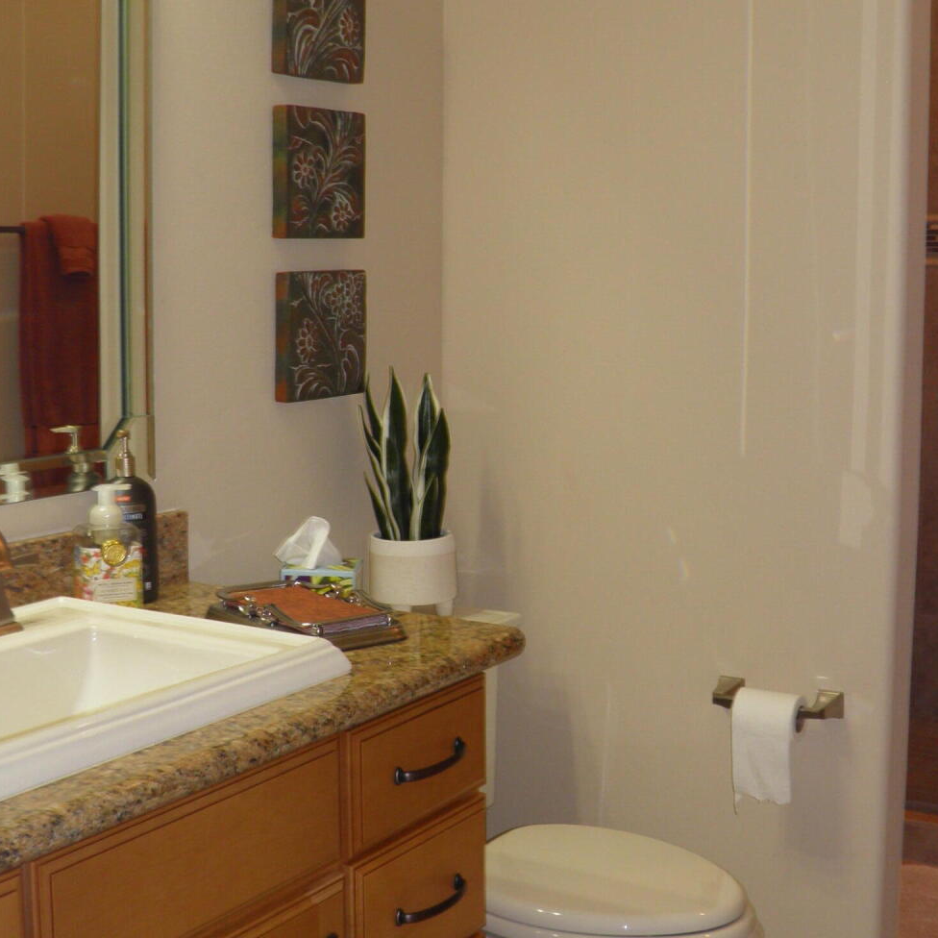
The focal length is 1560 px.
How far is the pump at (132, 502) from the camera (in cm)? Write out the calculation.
Edge pixels: (115, 432), (159, 592)
Physical size ≈ 22.7 cm
Apparent size = √((159 - 115)² + (592 - 432)²) = 166 px
Distance from the camera = focal length · physical size / apparent size = 1560 · 22.7 / 166 = 213.3 cm
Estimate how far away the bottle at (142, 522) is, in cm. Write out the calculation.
Edge pixels: (117, 430), (160, 588)
Physical size ≈ 22.2 cm
Apparent size = √((160 - 117)² + (588 - 430)²) = 164 px
Distance from the camera = focal length · physical size / apparent size = 1560 · 22.2 / 164 = 211.2 cm
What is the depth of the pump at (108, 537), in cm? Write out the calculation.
Edge pixels: (109, 483), (109, 603)
Physical size ≈ 15.6 cm
Apparent size = 603 - 483 = 120 px
Distance from the camera = focal length · physical size / apparent size = 1560 · 15.6 / 120 = 202.8 cm
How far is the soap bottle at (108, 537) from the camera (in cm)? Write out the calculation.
Edge pixels: (106, 483), (109, 604)
Physical size ≈ 15.6 cm
Apparent size = √((109 - 106)² + (604 - 483)²) = 121 px
Distance from the camera = focal length · physical size / apparent size = 1560 · 15.6 / 121 = 201.1 cm
